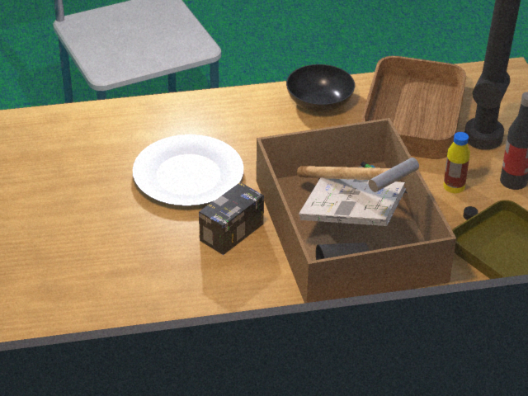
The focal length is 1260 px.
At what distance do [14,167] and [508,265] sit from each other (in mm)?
1094

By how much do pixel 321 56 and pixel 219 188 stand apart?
6.994 ft

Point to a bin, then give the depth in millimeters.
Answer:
(418, 102), 2986 millimeters

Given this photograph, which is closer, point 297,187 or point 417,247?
point 417,247

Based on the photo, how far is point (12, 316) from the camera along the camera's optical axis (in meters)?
2.446

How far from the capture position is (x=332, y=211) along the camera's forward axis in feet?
8.274

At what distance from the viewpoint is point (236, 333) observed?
2.208 meters

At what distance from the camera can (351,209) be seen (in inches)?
98.93

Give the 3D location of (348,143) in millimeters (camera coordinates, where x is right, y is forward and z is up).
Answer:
(185, 2755, 118)

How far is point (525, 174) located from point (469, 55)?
6.973 ft

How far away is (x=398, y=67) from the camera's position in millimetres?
3053

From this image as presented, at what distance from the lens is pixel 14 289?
8.205 feet

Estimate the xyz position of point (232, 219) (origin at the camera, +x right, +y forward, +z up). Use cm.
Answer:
(-6.4, 254.7, -4.3)

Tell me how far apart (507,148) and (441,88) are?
0.375 metres

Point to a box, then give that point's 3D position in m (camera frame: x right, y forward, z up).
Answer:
(231, 218), at (-0.066, 2.548, -0.041)

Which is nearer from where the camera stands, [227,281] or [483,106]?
[227,281]

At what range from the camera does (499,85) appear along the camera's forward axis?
9.032 feet

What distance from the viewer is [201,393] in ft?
7.529

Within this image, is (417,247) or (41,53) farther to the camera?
(41,53)
